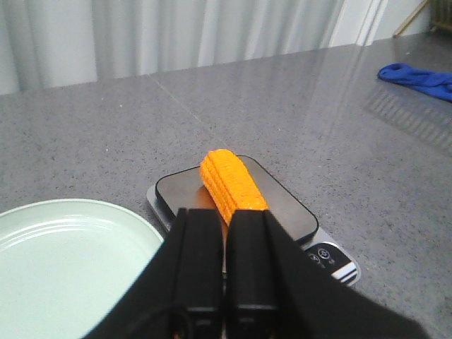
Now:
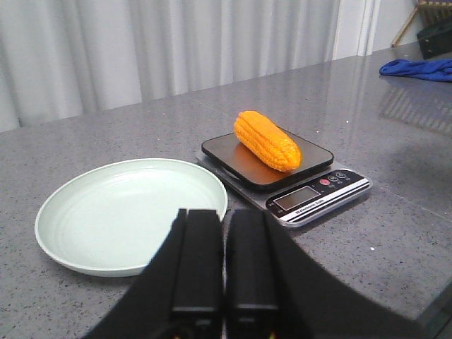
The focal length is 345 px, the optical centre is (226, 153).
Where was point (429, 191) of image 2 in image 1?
[423, 287]
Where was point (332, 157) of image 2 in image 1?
[316, 228]
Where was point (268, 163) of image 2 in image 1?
hidden
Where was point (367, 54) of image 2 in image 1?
[367, 43]
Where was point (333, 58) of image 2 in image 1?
[330, 44]
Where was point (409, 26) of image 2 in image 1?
[417, 16]
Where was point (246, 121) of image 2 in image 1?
[216, 168]
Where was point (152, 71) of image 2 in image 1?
[112, 44]
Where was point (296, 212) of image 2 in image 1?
hidden
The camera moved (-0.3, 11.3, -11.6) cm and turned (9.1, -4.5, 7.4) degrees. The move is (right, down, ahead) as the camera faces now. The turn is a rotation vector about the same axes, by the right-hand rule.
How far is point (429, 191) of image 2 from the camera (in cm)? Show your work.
Match in image 1: (423, 287)
Lens distortion: small
With the camera's turn undone = (423, 287) rotated by (-9.1, 4.5, -7.4) degrees = (500, 331)
Parallax in y = 331 - 191 = 140 px
Pixels from centre = 331 - 153 = 178 px
Depth = (focal length · move down - pixels from centre · move ahead) / parallax = (345 · 11.3 - 178 · (-11.6)) / 140 = (3898.5 - (-2064.8)) / 140 = 5963.3 / 140 = 42.6 cm
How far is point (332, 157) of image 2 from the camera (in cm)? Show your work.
Match in image 1: (316, 228)
Lens distortion: small
With the camera's turn undone = (316, 228) rotated by (-9.1, 4.5, -7.4) degrees = (364, 275)
Parallax in y = 275 - 157 = 118 px
Pixels from centre = 275 - 153 = 122 px
Depth = (focal length · move down - pixels from centre · move ahead) / parallax = (345 · 11.3 - 122 · (-11.6)) / 118 = (3898.5 - (-1415.2)) / 118 = 5313.7 / 118 = 45.0 cm
